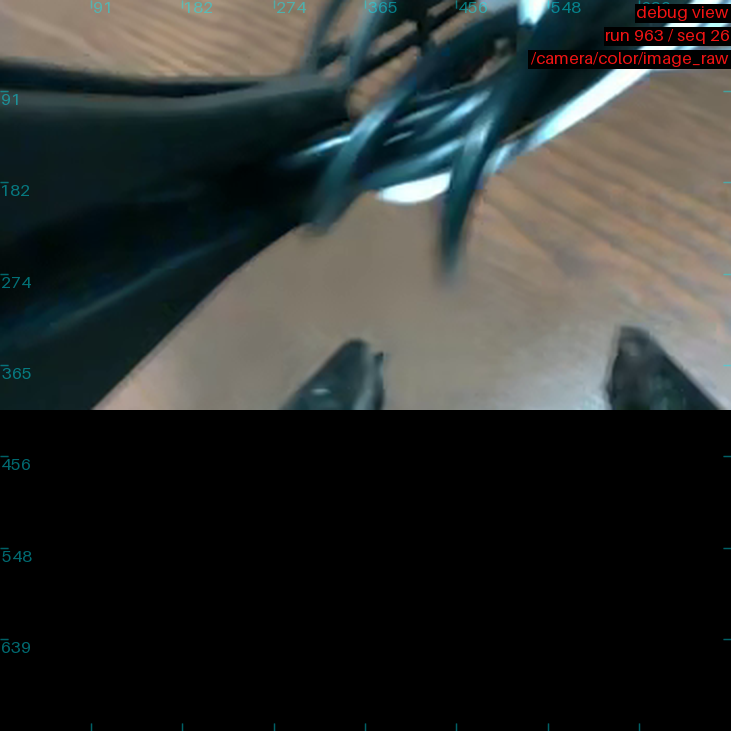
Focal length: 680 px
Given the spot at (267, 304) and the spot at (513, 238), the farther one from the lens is the spot at (267, 304).
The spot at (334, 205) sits 0.113 metres from the camera.
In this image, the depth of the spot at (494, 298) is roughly 0.326 metres.
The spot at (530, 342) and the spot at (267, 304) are 0.164 metres apart.
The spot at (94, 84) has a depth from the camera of 0.113 metres.
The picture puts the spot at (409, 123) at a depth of 0.106 metres.
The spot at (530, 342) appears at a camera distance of 0.312 metres.
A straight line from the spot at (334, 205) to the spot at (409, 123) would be 0.019 metres long.
